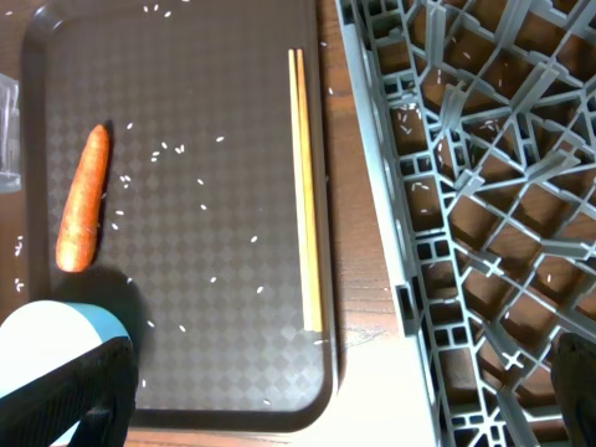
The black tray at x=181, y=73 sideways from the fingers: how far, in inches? left: 6.1 inches
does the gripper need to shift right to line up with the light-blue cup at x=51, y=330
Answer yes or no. no
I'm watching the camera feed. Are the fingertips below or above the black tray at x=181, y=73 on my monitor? below
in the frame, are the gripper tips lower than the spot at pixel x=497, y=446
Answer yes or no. no
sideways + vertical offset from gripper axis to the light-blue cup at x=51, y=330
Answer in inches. left: 9.9 inches; down: 6.0 inches
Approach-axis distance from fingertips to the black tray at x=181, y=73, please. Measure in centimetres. 32.0 centimetres
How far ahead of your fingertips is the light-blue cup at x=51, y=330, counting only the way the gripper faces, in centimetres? 19.4 centimetres
